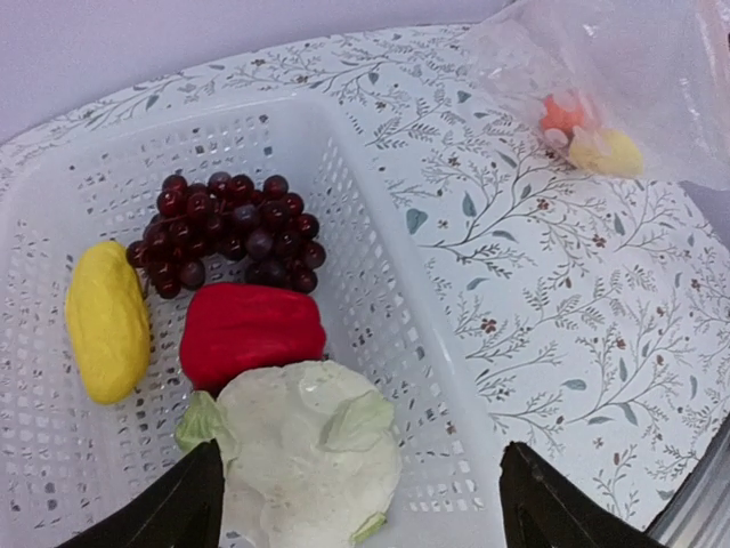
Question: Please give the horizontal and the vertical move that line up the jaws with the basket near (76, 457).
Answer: left 192 mm, then down 109 mm

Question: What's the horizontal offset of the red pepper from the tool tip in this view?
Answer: left 68 mm

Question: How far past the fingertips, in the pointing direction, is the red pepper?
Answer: roughly 114 mm

